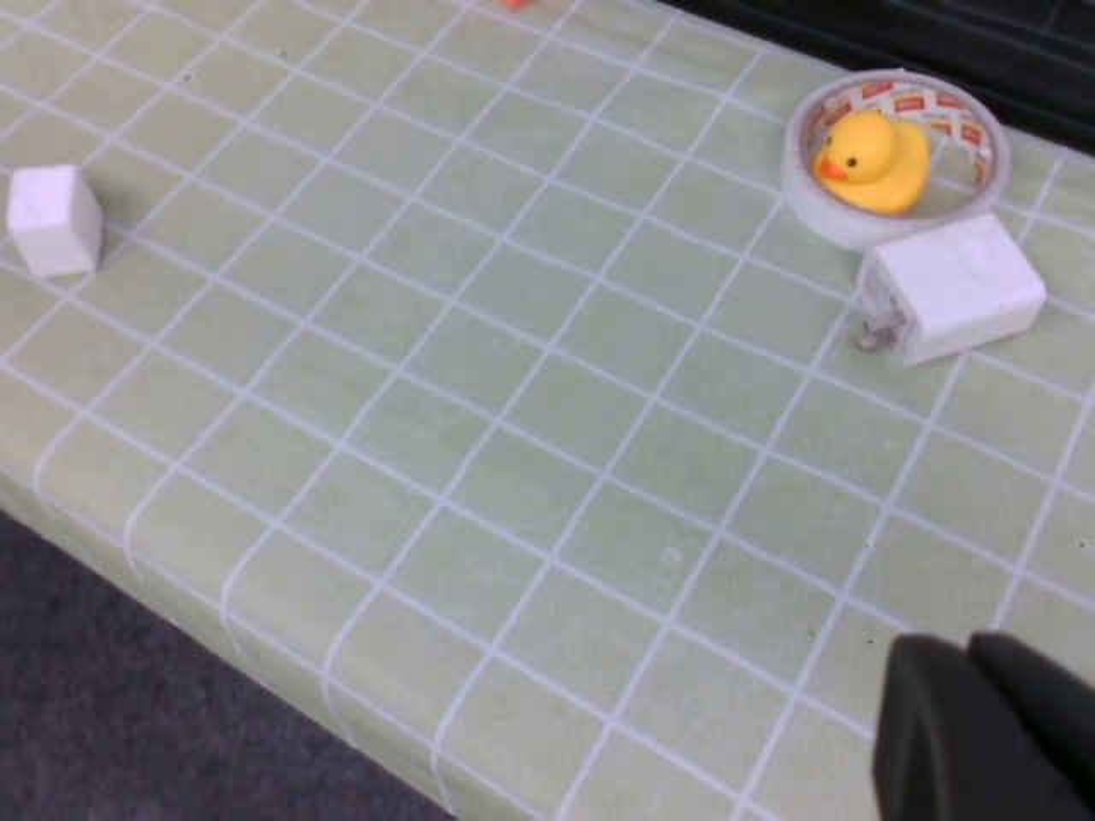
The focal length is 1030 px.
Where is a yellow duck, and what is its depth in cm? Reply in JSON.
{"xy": [873, 161], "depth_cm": 42.0}
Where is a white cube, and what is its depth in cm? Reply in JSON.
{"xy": [55, 214], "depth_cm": 42.6}
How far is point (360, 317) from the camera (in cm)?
43.2
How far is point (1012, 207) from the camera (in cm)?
44.8
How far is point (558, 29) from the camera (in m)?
0.51
